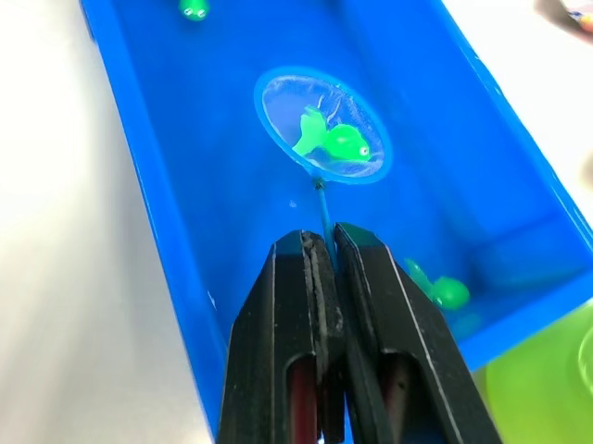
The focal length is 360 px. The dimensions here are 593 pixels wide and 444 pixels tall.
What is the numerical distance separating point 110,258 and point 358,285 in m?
0.146

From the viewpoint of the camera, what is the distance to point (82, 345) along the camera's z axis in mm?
156

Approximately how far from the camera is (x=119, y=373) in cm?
15.5

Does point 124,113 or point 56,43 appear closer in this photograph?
point 124,113

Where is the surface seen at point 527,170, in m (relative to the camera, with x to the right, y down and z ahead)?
(0.125, -0.026, 0.193)

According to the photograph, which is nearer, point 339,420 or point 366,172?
point 339,420

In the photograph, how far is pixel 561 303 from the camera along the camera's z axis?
165 mm

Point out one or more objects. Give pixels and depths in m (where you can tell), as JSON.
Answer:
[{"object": "green toy fish", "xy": [335, 141], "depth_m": 0.177}, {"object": "net", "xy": [288, 104]}]

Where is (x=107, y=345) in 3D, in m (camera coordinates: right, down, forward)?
(-0.083, 0.056, 0.158)

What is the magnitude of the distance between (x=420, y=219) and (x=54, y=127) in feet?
0.702

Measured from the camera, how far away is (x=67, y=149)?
0.186 metres

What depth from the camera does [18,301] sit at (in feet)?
0.508

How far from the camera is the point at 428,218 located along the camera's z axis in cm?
22.8

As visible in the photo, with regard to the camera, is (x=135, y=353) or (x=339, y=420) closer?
(x=339, y=420)

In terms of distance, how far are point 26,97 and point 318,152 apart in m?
0.159

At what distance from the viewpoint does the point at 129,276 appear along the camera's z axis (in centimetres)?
17.0

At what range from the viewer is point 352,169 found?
6.99 inches
